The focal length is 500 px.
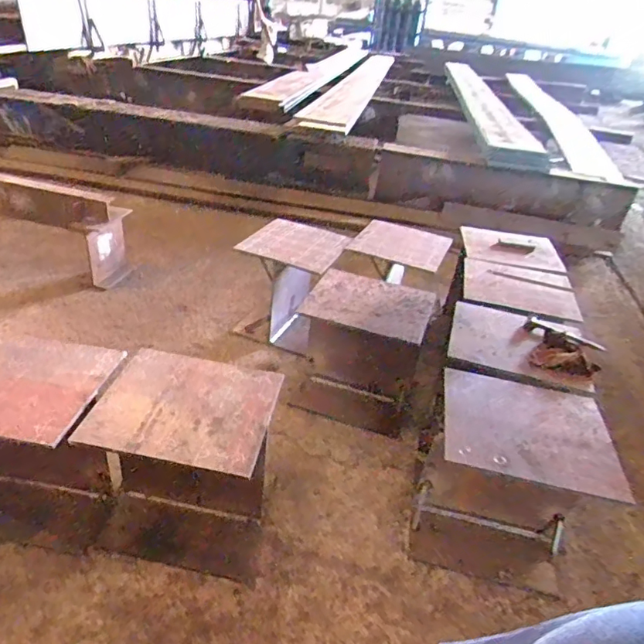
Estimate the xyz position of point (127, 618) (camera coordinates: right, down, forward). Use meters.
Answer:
(-0.474, 0.720, 1.131)

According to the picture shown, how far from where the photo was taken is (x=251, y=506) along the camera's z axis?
4.663ft

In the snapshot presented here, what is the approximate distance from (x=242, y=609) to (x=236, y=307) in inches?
60.67

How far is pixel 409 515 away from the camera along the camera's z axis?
1523mm

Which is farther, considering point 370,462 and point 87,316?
point 87,316

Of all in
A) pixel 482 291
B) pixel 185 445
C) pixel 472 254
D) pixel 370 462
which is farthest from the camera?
pixel 472 254

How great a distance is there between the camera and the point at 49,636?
107.0 centimetres

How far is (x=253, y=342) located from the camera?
7.247ft

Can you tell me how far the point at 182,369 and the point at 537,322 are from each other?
4.011ft

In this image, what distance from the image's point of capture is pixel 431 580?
1362 mm

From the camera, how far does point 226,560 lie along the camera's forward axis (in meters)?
1.31

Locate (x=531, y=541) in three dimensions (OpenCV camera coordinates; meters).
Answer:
(0.645, 0.681, 1.536)

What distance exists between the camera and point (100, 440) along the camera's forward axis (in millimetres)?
1059

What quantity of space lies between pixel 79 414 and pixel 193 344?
1024 mm

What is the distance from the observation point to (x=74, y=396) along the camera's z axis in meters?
1.19

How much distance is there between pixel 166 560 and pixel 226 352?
1.02 meters

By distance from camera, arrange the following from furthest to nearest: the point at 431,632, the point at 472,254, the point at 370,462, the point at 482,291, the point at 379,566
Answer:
the point at 472,254
the point at 482,291
the point at 370,462
the point at 379,566
the point at 431,632

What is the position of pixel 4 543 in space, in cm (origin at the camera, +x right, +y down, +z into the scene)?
(-85.8, 59.7, 125.3)

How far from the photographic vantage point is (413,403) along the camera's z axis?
2018mm

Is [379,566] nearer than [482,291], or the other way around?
[379,566]

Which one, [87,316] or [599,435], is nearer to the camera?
[599,435]

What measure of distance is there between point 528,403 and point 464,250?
4.035ft

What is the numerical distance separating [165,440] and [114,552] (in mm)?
464
